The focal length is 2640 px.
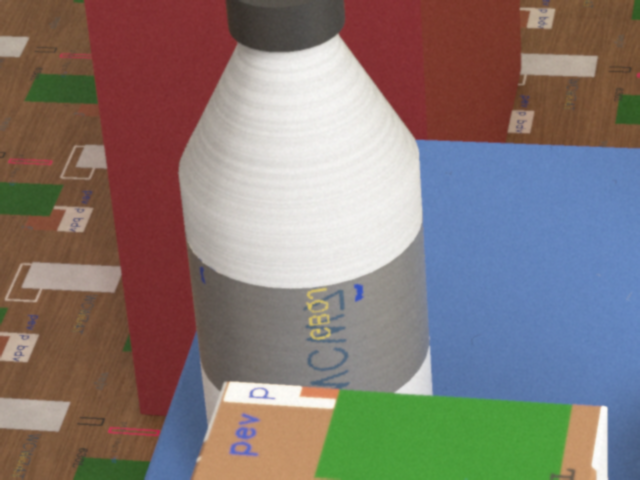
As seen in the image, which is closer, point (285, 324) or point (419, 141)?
point (285, 324)

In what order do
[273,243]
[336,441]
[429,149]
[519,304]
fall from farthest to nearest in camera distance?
[429,149] → [519,304] → [273,243] → [336,441]

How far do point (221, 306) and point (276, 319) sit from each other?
0.017m

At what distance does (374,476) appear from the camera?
1.541 feet

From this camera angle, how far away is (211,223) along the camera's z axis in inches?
26.84

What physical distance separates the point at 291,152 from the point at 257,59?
25 mm

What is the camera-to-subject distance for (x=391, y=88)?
1.874 meters

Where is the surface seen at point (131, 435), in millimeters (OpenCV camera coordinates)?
(-148, 154, 2078)

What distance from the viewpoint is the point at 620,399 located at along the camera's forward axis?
0.809 m

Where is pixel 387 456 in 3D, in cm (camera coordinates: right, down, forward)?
(1.2, 3.9, 47.4)

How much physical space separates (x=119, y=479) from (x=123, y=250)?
0.180 m

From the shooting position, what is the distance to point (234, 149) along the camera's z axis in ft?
2.212

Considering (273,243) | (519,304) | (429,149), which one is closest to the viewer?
(273,243)

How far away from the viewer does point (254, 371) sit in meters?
0.702

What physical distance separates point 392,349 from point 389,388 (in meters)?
0.012

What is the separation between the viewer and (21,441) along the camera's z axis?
2.081 m

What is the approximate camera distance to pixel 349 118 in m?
0.673

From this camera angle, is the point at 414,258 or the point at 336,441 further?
the point at 414,258

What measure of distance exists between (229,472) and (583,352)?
37.0cm

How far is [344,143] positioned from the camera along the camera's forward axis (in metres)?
0.672

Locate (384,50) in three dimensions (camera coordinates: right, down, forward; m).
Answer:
(0.045, -0.133, 1.857)

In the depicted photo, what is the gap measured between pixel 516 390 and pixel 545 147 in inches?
5.40
